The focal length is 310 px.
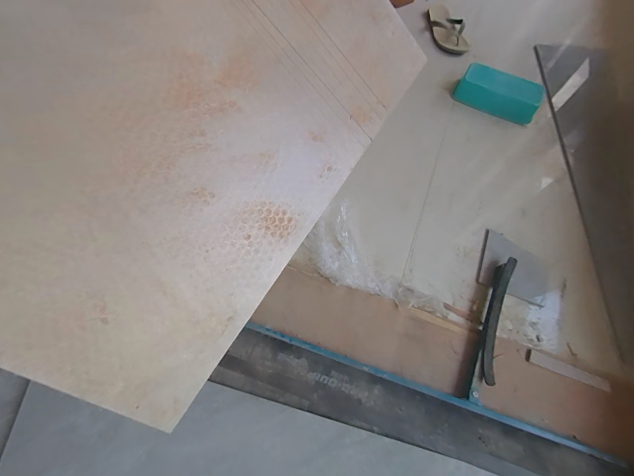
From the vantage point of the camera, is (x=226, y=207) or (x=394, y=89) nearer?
(x=226, y=207)

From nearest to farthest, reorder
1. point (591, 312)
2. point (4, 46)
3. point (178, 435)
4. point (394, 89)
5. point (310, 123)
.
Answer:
point (4, 46) < point (310, 123) < point (394, 89) < point (178, 435) < point (591, 312)

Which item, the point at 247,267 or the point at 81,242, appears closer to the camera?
the point at 81,242

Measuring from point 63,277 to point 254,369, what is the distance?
1.143 feet

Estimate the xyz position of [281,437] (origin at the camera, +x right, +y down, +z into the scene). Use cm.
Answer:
(-6.7, 37.7, 57.6)

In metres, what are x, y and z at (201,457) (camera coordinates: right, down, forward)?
(-0.215, 0.409, 0.570)

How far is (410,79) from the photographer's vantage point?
46.4cm

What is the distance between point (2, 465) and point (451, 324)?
92.7 centimetres

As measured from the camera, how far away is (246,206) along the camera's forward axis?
0.347 meters

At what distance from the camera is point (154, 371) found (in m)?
0.308

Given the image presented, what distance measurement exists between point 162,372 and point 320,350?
1.293ft

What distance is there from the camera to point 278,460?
1.839ft

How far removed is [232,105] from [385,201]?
24.85 inches

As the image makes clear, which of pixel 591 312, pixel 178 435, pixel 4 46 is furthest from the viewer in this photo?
pixel 591 312

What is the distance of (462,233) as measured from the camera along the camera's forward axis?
0.820 meters

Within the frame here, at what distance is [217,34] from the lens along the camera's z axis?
1.069ft

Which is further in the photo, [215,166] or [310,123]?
[310,123]

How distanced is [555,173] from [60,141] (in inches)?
44.84

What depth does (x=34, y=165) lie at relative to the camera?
25.9 centimetres

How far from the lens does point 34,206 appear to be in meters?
0.261

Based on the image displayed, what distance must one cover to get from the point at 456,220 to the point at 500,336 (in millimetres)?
312

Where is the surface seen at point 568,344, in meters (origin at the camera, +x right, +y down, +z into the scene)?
(0.562, 0.238, 0.682)

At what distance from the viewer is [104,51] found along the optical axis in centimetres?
28.0
